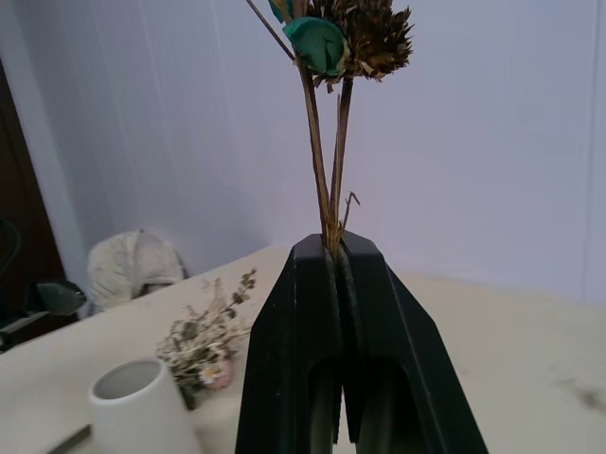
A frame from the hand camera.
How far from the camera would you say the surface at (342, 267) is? 3.1 inches
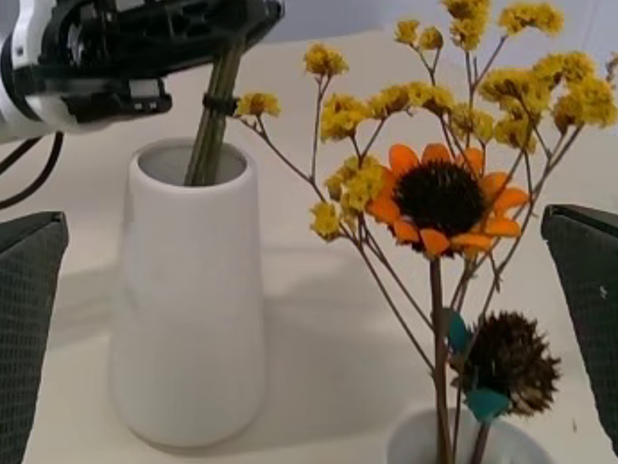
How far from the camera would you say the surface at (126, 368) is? 12.9 inches
